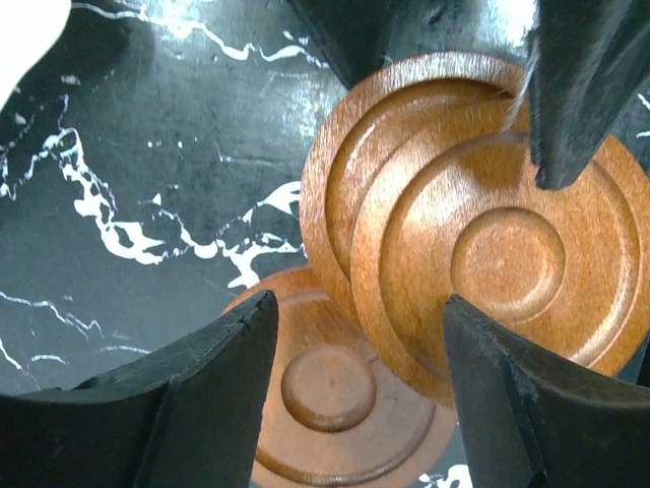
The brown round coaster @ <551, 256> is on the left or the right of the end effector? -> right
How far should I advance the hand so its fingertips are level with the brown round coaster @ <551, 256>? -> 14 millimetres
